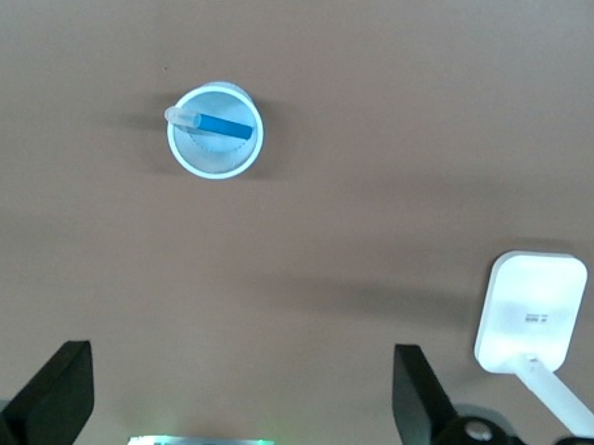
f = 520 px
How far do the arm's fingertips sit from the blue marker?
38.0 cm

